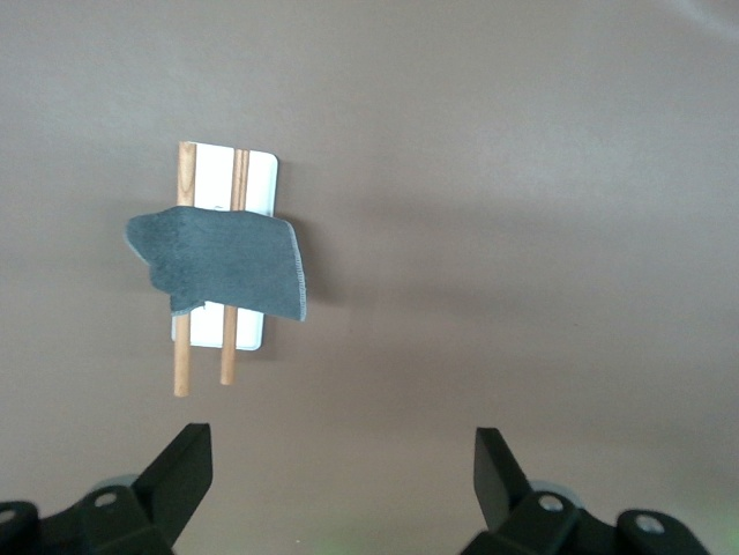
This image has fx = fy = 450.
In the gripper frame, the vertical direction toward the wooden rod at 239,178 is up.
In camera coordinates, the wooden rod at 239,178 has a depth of 42 cm.
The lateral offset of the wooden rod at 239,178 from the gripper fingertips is 12 cm to the left.
